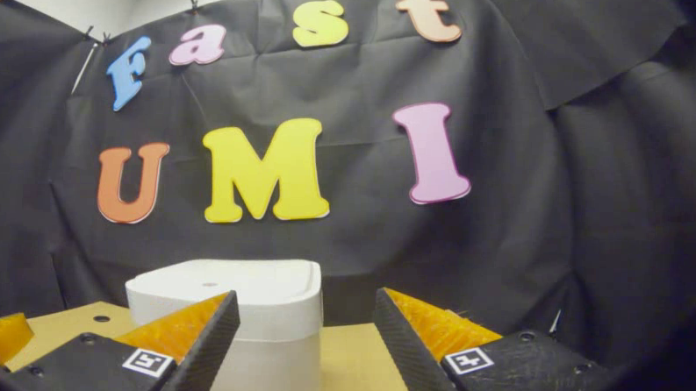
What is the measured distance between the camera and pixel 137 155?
724mm

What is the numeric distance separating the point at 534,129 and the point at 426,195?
418mm

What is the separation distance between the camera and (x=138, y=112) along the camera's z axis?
743 mm

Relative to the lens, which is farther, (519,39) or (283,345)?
(519,39)

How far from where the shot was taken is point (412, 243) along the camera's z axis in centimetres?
69.0

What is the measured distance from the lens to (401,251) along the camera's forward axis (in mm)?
689

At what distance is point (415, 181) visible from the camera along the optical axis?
70.0cm

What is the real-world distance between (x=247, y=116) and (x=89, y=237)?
0.76 meters

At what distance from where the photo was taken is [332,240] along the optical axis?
699mm

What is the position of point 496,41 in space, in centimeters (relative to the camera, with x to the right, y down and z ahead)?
(51.2, -54.2, 68.9)

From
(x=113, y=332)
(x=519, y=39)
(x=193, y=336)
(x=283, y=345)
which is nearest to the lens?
(x=193, y=336)

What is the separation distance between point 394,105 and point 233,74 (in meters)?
0.51

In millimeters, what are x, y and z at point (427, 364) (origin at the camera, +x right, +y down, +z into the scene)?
(32, 71, 83)

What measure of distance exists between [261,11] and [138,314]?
3.573 ft

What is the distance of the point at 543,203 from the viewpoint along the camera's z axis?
66.5 centimetres

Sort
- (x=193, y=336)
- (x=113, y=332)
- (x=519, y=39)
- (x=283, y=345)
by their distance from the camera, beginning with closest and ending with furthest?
1. (x=193, y=336)
2. (x=283, y=345)
3. (x=113, y=332)
4. (x=519, y=39)

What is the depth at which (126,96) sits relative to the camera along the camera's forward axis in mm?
750

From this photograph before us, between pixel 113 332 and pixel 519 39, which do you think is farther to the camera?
pixel 519 39

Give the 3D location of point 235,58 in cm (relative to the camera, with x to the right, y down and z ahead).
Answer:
(-35.9, -51.2, 76.5)

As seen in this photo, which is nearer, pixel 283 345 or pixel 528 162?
pixel 283 345

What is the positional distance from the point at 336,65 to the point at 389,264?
65.7 centimetres

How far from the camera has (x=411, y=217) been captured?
69.2 cm

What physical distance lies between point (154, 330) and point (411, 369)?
112mm
